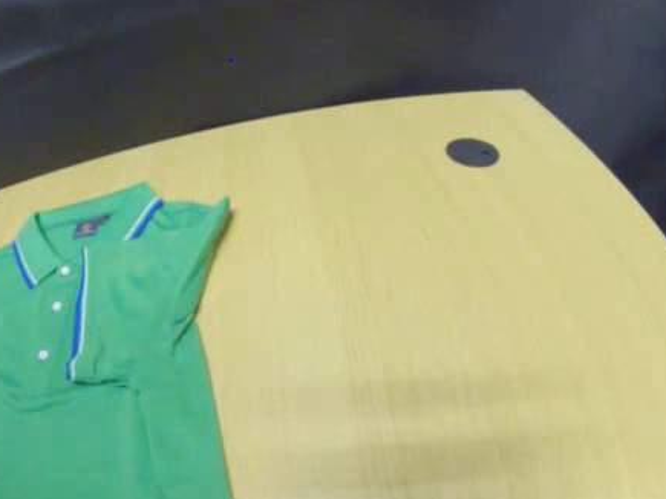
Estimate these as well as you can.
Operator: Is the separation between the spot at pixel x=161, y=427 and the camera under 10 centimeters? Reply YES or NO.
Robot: NO.
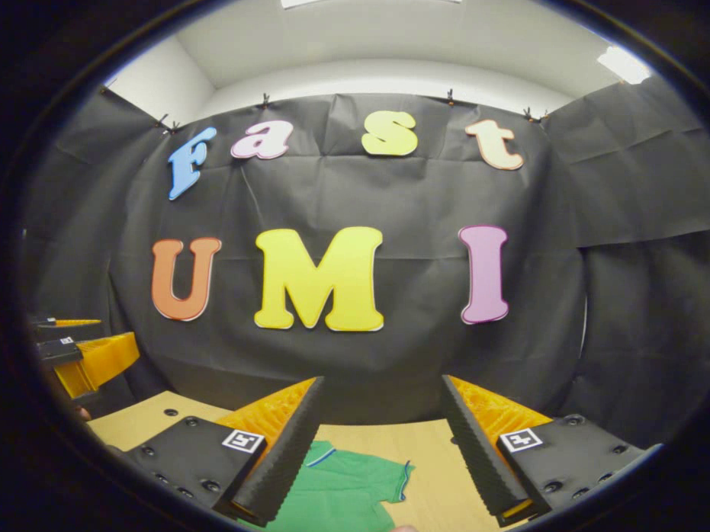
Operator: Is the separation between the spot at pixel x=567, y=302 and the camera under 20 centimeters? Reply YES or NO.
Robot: NO.
